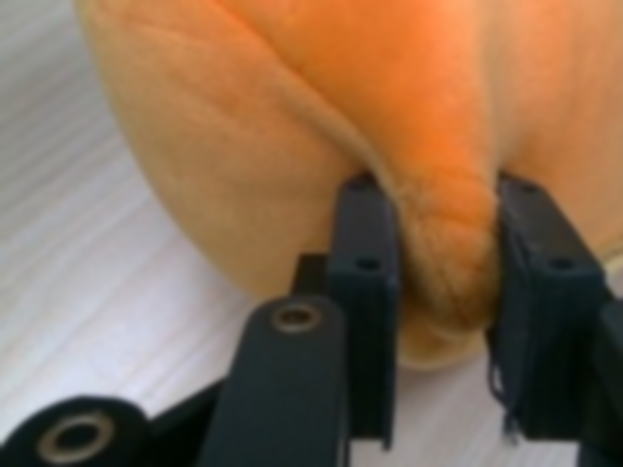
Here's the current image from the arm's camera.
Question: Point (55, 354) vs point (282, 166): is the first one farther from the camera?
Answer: Yes.

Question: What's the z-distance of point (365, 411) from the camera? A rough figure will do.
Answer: 8 centimetres.

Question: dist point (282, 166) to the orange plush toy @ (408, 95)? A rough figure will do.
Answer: 2 centimetres.

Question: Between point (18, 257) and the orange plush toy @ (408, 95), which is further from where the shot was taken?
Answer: Point (18, 257).

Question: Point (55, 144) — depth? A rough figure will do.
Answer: 21 centimetres.

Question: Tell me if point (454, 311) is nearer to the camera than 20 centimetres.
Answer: Yes.

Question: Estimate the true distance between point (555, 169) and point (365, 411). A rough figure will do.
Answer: 5 centimetres.

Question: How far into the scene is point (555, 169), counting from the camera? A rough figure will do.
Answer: 10 centimetres.

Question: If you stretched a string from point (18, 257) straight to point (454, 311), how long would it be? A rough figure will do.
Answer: 14 centimetres.

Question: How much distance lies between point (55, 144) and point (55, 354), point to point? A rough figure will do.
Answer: 7 centimetres.

